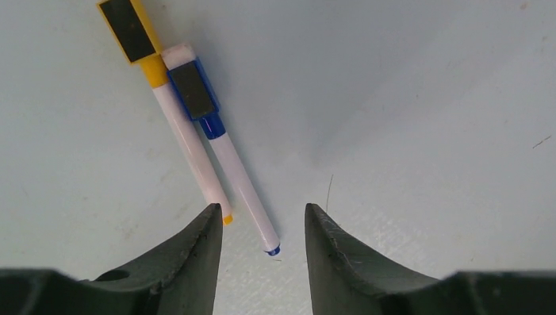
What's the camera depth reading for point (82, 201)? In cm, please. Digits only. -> 16.3
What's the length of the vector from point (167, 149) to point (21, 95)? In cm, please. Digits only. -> 6.4
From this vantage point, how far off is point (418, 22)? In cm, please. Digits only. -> 14.7
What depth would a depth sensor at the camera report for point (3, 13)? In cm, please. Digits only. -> 12.9
